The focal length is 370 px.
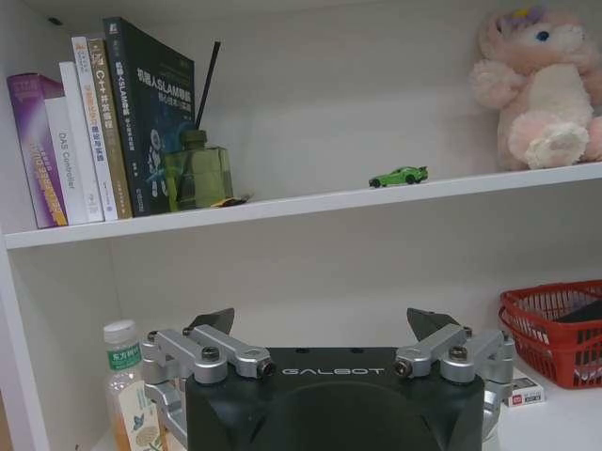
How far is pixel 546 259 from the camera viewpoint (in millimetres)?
710

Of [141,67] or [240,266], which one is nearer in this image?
[141,67]

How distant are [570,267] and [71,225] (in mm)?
865

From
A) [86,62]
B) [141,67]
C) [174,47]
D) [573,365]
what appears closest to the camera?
[86,62]

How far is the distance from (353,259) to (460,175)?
0.26m

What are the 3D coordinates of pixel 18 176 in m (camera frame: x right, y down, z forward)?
(-0.373, -0.071, 0.481)

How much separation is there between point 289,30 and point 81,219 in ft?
1.52

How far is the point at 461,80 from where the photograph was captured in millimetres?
669

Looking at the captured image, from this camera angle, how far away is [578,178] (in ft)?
1.49

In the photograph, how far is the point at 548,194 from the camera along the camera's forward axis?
697 millimetres

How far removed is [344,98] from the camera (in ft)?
2.19

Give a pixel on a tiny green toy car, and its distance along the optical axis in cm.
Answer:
[398, 177], 50.9 cm

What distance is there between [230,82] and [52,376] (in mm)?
535

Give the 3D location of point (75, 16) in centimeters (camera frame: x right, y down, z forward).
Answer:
(-36.2, -34.2, 58.5)

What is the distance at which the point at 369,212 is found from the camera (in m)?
0.69

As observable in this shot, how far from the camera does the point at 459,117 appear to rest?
0.68 m

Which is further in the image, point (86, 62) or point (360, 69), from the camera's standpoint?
point (360, 69)

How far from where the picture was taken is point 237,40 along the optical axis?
0.65 metres
